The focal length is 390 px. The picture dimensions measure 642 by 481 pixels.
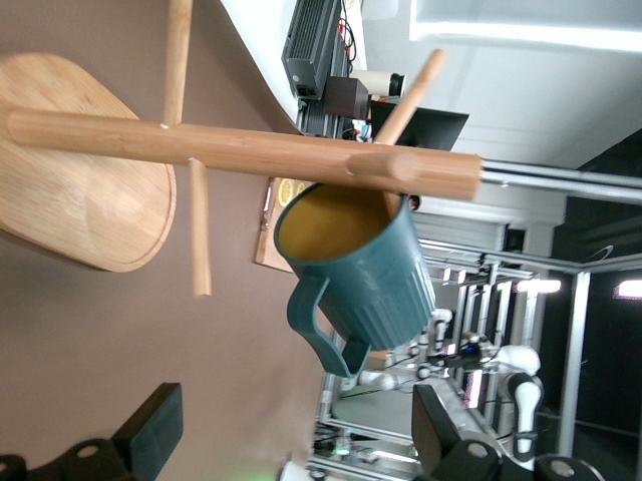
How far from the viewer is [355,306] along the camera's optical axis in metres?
0.220

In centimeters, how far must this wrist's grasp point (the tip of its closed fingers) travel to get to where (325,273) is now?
6.2

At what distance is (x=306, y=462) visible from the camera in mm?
1847

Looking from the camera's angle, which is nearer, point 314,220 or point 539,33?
point 314,220

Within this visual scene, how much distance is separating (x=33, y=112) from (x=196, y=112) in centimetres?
23.6

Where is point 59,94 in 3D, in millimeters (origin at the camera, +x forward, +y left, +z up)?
(270, 185, 105)

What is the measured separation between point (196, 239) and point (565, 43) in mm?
3575

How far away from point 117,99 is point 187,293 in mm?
261

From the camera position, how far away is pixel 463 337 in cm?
127.8

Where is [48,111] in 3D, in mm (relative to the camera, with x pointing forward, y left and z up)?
(239, 171, 83)

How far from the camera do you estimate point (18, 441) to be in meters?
0.290

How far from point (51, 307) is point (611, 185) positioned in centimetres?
93.1

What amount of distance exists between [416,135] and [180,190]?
3.461ft

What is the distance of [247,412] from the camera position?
83.6cm

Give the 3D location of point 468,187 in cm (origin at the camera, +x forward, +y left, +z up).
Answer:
(19.3, -7.2, 2.8)

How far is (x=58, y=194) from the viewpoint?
28.3cm

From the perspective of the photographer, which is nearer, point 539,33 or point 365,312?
point 365,312

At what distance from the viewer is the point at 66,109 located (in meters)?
0.277

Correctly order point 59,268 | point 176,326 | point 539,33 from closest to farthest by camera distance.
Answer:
point 59,268, point 176,326, point 539,33

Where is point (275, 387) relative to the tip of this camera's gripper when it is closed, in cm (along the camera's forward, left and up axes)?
(89.5, 12.3, -32.8)

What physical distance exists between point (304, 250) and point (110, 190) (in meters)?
0.200

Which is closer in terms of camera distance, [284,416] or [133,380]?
[133,380]

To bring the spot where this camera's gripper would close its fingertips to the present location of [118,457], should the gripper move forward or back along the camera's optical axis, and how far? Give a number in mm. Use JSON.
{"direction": "back", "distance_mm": 63}

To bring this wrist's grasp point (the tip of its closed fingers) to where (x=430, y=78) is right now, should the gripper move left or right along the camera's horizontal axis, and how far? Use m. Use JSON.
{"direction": "right", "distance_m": 0.073}

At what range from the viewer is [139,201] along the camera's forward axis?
372mm

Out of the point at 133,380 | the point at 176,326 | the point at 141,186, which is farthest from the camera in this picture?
the point at 176,326

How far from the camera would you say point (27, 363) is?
0.942ft
